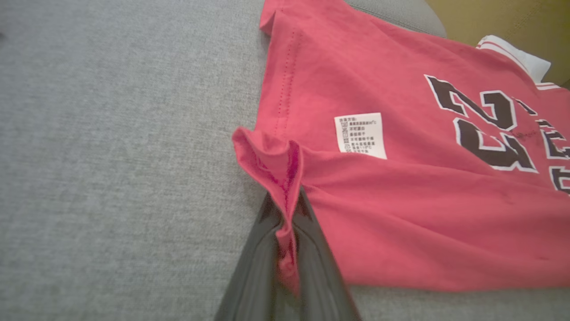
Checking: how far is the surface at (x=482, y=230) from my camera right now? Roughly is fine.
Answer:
110 millimetres.
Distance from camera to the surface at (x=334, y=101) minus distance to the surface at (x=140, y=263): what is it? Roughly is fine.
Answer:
52 millimetres.
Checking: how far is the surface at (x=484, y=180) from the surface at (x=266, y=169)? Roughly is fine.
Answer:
128 millimetres.
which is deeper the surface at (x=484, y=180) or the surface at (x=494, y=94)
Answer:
The surface at (x=494, y=94).
